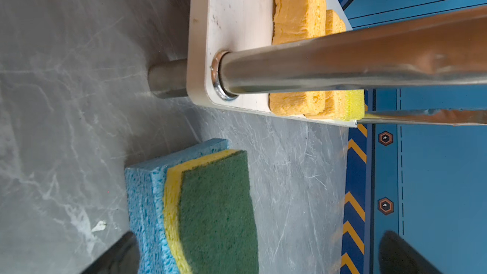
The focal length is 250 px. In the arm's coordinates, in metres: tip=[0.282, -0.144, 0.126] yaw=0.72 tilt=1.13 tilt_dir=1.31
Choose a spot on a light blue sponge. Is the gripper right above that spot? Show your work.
Light blue sponge: at (146, 233)
Where the gripper would land: (92, 202)
Gap right in the picture ≈ 0.025 m
Gap up in the picture ≈ -0.023 m
Picture right, in the arm's axes = (cos(yaw), sin(yaw)) = (cos(0.72), sin(0.72)) = (0.752, 0.659)
Picture up, in the arm's axes = (-sin(yaw), cos(yaw)) = (-0.659, 0.752)
Move = gap right × picture right + gap up × picture up = 0.025 × (0.752, 0.659) + (-0.023) × (-0.659, 0.752) = (0.034, -0.001) m
New position = tip + move = (0.282, -0.144) + (0.034, -0.001) = (0.316, -0.145) m
Length of the move = √(0.034² + (-0.001)²) = 0.034 m
Lined up (within 0.02 m)? 0.034 ≥ 0.02, so no
